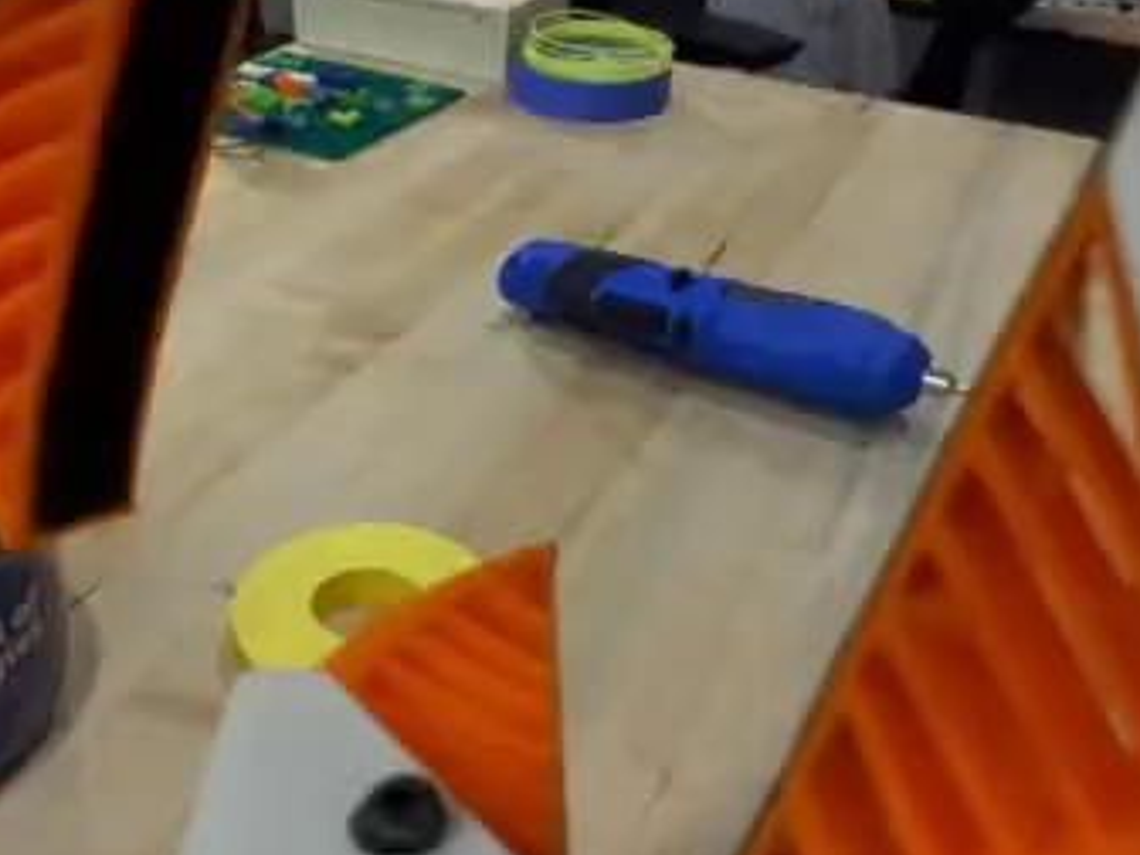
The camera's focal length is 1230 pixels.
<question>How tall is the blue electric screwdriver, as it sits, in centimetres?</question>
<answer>It's 4.2 centimeters tall.</answer>
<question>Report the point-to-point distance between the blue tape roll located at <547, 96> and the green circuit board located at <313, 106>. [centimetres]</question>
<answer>They're about 16.1 centimeters apart.</answer>
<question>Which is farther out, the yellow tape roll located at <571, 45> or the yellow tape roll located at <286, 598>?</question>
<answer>The yellow tape roll located at <571, 45> is further.</answer>
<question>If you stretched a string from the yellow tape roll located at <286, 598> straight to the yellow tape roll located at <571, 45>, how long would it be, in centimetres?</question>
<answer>Roughly 61.8 centimeters.</answer>
